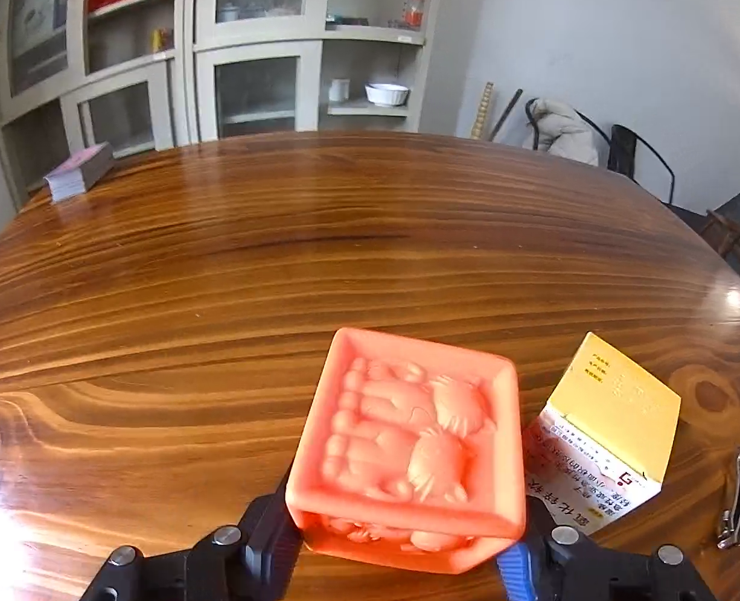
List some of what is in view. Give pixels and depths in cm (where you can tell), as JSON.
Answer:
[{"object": "white bowl", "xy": [387, 94], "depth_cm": 130.2}, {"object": "orange embossed rubber cube", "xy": [408, 443], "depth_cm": 8.0}, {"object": "light padded coat", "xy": [565, 130], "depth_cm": 141.2}, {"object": "white mug", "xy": [338, 89], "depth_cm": 135.3}, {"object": "yellow-topped cardboard box", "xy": [608, 426], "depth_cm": 8.4}, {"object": "beige cabinet", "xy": [245, 45]}]

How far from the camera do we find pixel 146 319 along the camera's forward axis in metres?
0.178

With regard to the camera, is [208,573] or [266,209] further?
[266,209]

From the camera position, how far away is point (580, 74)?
153.9 centimetres

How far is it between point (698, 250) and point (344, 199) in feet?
1.515

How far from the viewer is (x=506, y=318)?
19.5cm

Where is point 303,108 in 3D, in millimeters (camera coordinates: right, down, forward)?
(-244, -696, 1199)

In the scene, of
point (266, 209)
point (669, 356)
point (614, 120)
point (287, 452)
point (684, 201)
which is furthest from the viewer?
point (684, 201)

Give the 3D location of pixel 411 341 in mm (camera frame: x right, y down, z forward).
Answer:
(12, 11, 104)

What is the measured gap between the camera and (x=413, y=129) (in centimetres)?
134.9

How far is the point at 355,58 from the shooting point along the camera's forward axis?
4.372 feet

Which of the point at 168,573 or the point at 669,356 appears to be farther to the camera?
the point at 669,356

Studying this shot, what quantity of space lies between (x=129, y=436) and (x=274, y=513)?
0.092 metres

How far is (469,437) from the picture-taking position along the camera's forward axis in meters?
0.083

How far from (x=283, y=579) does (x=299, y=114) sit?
1383 millimetres

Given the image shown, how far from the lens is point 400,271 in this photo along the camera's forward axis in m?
0.220

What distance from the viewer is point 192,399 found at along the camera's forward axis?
142 mm

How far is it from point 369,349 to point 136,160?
18.60 inches
